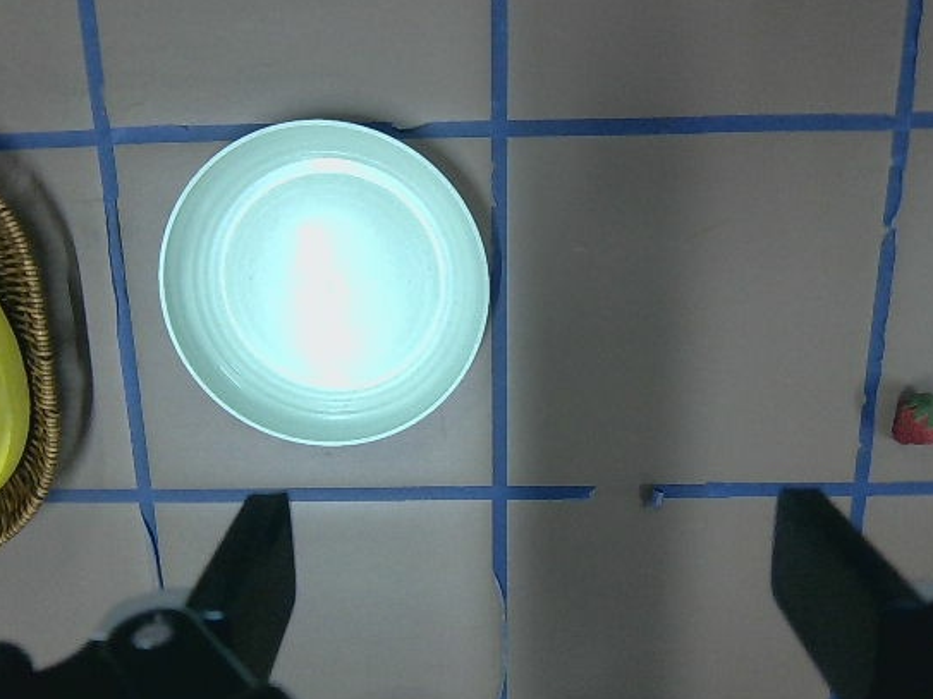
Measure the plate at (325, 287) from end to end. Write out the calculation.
Physical size ≈ 19.5 cm
Opposite edges: (160, 282), (488, 282)
Size in the image = 488 - 160 = 328 px
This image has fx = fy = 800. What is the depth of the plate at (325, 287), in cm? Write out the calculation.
Depth = focal length · physical size / size in the image = 800 · 19.5 / 328 = 47.6 cm
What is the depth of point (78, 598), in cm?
55.6
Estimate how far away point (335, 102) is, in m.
0.471
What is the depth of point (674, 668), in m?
0.564
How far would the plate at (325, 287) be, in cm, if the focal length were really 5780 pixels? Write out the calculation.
Depth = focal length · physical size / size in the image = 5780 · 19.5 / 328 = 343.6 cm
